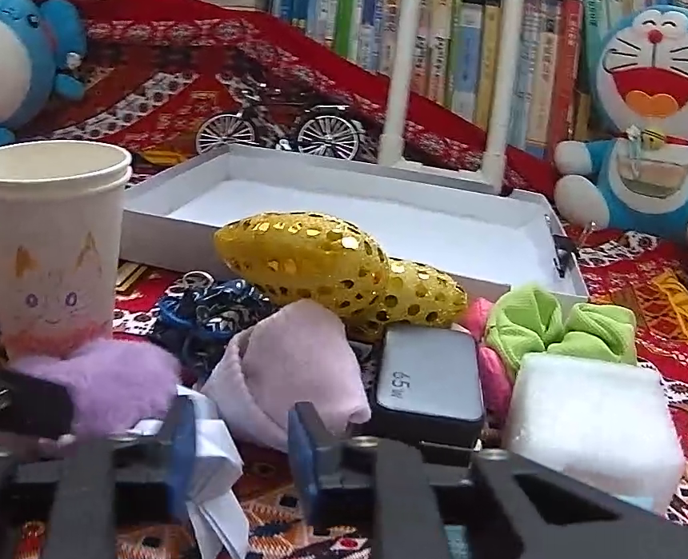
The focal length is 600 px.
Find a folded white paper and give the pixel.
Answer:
(212, 463)

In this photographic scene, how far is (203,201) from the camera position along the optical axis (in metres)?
0.48

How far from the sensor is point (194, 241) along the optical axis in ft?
1.12

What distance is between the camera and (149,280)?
34.3cm

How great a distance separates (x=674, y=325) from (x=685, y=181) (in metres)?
0.19

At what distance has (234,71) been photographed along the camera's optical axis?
61.7cm

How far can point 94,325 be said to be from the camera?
9.79 inches

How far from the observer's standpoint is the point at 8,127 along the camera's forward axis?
585mm

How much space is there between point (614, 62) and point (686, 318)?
27.6 cm

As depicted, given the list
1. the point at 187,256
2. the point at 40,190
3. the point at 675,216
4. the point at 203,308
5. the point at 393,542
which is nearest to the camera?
the point at 393,542

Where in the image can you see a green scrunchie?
[561,327]

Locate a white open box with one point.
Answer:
(336, 205)

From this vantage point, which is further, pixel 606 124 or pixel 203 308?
pixel 606 124

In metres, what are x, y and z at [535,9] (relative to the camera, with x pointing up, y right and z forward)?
(0.297, 0.224, 0.596)

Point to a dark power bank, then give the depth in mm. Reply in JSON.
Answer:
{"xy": [429, 385], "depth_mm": 219}

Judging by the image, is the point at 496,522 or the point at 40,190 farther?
the point at 40,190

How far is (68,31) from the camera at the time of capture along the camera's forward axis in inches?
23.06

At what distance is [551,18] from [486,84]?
0.11m

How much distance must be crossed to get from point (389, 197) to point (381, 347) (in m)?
0.31

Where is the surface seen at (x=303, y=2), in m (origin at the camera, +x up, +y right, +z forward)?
(0.306, -0.037, 0.610)

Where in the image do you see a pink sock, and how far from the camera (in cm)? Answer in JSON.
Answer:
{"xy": [295, 365], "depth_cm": 20.4}

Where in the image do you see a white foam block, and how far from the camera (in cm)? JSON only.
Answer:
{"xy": [589, 426], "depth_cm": 18.9}

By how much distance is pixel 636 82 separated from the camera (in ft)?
1.65
